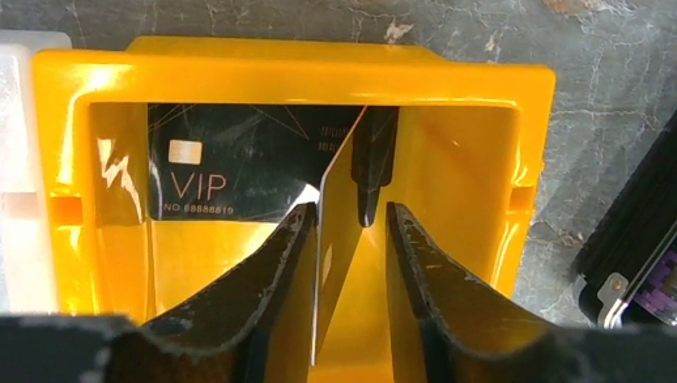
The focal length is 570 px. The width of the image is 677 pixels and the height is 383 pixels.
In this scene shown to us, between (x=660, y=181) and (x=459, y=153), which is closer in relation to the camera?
(x=459, y=153)

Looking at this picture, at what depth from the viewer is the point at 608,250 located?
0.25 meters

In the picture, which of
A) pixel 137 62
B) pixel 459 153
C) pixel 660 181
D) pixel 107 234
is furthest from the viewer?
pixel 660 181

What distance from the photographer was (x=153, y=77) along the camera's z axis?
118mm

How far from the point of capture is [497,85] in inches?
5.29

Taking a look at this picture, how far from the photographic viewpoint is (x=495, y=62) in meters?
0.22

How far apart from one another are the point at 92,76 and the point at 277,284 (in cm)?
6.1

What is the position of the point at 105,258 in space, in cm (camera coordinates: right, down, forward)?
(-5.7, 1.6, 14.1)

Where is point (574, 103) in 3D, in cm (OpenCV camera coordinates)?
(9.8, -3.7, 23.0)

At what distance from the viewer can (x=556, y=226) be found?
25.4 cm

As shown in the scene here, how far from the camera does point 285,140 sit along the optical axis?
0.679 ft

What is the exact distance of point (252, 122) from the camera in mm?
202

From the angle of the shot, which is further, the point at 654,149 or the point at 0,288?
the point at 654,149

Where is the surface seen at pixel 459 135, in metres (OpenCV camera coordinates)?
(0.037, -0.017, 0.171)

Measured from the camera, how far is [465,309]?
0.08 metres

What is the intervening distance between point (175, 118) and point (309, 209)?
0.264 feet

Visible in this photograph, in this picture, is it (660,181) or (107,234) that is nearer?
(107,234)

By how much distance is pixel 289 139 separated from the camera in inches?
8.14

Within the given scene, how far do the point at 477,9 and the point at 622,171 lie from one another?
0.10 meters

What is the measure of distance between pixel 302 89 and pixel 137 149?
7.6 cm

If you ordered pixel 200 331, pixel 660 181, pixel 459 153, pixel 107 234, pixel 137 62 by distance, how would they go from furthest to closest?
pixel 660 181, pixel 459 153, pixel 107 234, pixel 137 62, pixel 200 331

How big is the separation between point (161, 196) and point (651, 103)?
20.5cm

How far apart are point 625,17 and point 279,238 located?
182 millimetres
